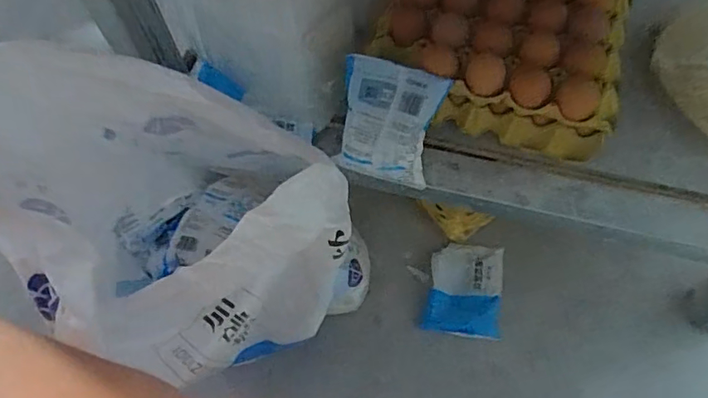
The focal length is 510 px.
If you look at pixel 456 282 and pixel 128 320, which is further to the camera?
pixel 456 282

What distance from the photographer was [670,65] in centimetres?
61.4

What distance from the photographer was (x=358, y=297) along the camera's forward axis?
0.745m

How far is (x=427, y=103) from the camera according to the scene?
1.793 feet

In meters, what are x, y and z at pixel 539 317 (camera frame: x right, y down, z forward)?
(0.274, 0.176, 0.741)

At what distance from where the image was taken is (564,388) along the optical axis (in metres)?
0.712

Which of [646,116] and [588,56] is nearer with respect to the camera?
[588,56]

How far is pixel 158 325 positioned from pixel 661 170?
1.852 feet

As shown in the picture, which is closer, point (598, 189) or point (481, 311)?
point (598, 189)

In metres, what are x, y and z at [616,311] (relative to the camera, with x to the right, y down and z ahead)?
(0.386, 0.165, 0.735)

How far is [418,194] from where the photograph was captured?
0.625 meters

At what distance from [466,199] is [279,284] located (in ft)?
0.879

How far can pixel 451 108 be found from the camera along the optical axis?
0.606 meters

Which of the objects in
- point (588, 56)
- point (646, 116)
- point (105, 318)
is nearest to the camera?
point (105, 318)

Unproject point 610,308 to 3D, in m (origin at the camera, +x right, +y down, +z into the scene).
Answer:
(0.379, 0.162, 0.738)

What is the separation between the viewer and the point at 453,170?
2.022ft

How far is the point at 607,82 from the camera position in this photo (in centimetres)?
54.7

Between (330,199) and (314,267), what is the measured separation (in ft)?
0.334

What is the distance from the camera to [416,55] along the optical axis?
1.850 feet

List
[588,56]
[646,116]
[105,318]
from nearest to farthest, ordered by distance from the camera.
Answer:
1. [105,318]
2. [588,56]
3. [646,116]

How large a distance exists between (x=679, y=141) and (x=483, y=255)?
306mm

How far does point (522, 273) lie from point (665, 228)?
0.760 ft

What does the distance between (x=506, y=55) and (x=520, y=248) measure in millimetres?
339
